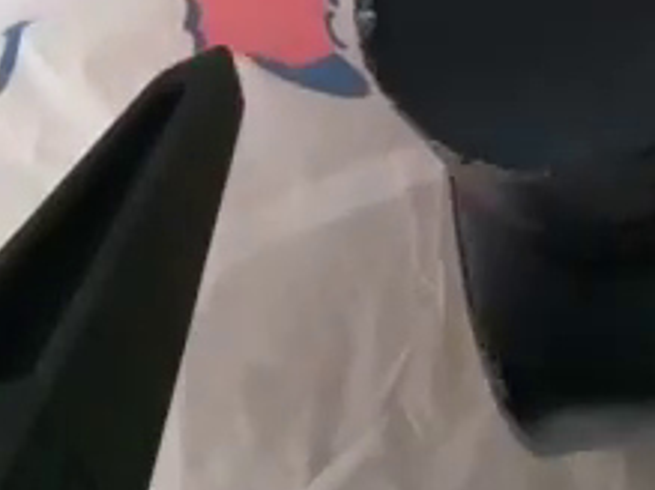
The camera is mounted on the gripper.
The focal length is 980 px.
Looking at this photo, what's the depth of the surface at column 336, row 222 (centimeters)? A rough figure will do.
It's roughly 21 cm from the lens.
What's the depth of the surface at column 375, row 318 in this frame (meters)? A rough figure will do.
Roughly 0.20 m from the viewpoint.
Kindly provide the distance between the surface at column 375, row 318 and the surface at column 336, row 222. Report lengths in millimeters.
Somewhere around 21 mm.
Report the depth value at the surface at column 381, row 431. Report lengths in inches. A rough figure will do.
It's about 8 in away.
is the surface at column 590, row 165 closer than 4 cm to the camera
No.
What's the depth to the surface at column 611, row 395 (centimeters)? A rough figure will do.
Somewhere near 9 cm.
